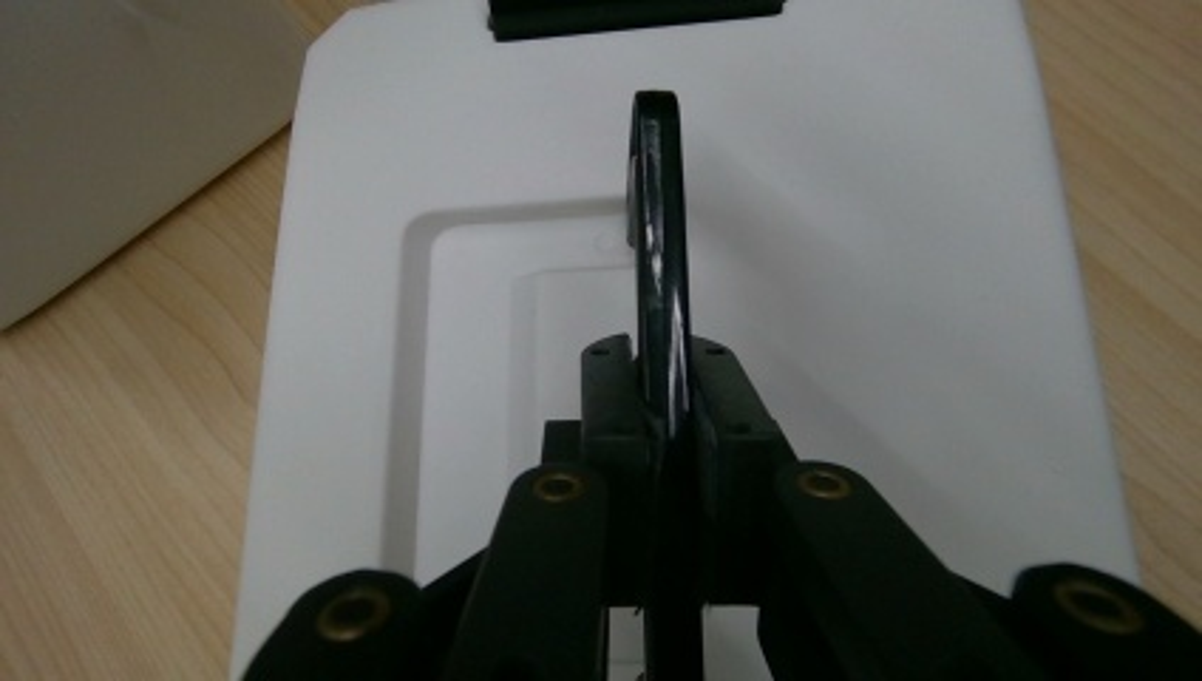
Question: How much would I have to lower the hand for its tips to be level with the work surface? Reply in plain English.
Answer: The tool tip's height over the work surface is 7.6cm.

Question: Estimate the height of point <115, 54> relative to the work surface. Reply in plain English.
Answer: Point <115, 54> is 6.0cm above the work surface.

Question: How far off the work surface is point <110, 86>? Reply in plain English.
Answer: Relative to the work surface, the height of point <110, 86> is 5.4cm.

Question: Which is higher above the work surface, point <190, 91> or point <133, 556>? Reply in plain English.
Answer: Of point <190, 91> and point <133, 556>, point <190, 91> is higher.

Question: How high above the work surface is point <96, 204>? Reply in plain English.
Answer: Relative to the work surface, the height of point <96, 204> is 2.7cm.

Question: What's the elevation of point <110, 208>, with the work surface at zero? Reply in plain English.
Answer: Relative to the work surface, the height of point <110, 208> is 2.2cm.

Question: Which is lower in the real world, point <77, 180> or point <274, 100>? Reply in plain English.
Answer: Of point <77, 180> and point <274, 100>, point <274, 100> is lower.

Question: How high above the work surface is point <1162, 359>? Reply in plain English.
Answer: Point <1162, 359> is 0.0cm above the work surface.

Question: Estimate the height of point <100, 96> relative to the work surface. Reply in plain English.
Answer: Relative to the work surface, the height of point <100, 96> is 5.3cm.

